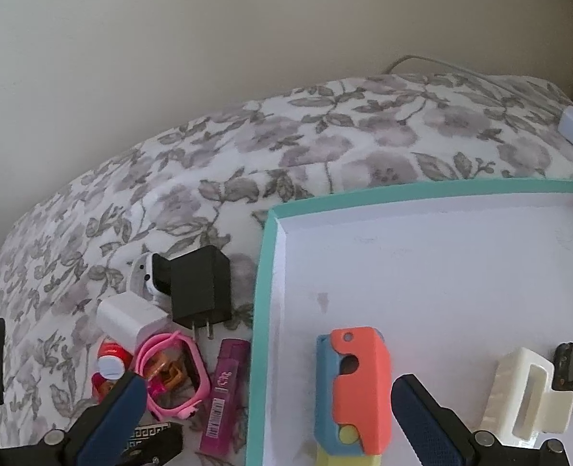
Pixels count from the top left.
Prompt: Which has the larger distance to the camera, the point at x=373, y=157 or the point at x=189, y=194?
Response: the point at x=189, y=194

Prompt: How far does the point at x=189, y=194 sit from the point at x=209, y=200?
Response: ~3.2 cm

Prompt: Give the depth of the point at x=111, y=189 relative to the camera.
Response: ~40.1 cm

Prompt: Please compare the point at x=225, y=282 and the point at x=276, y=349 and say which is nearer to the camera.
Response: the point at x=276, y=349

